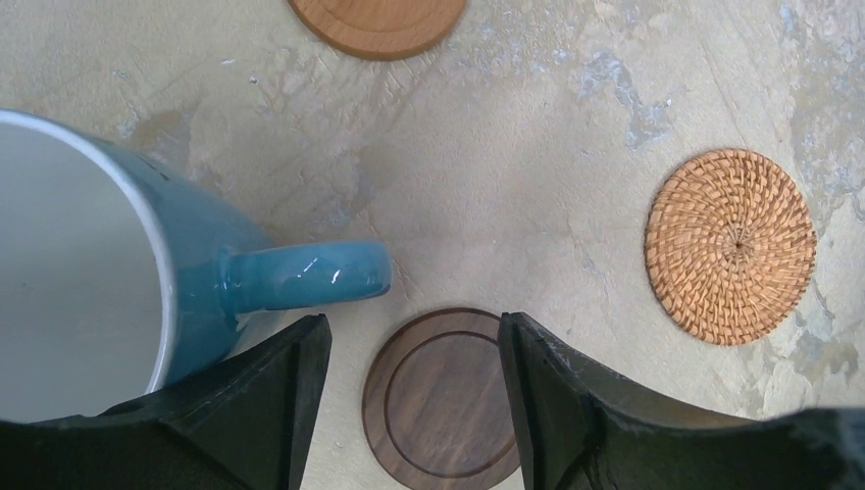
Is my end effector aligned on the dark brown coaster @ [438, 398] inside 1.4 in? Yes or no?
no

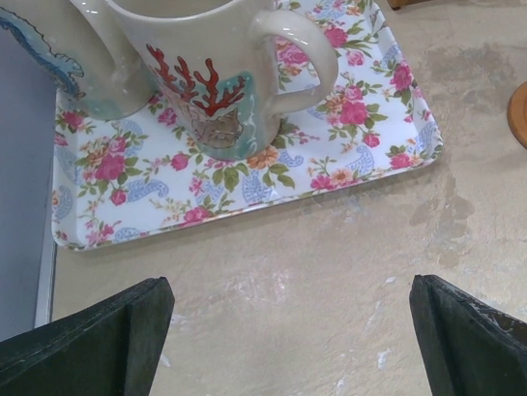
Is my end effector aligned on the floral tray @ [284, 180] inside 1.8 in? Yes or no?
no

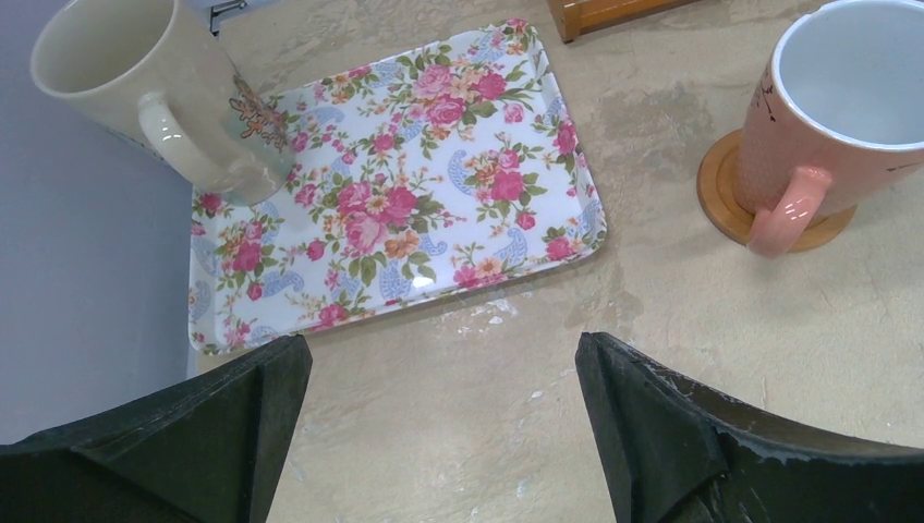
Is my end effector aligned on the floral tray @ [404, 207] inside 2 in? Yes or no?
no

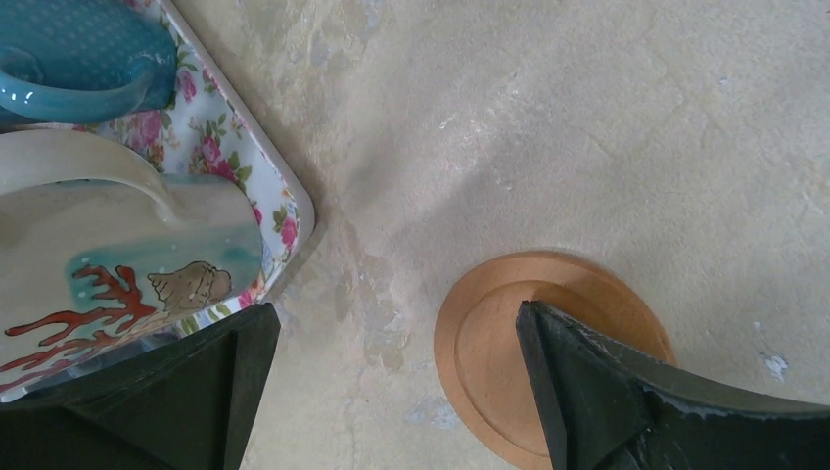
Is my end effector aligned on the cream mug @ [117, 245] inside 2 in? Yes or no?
no

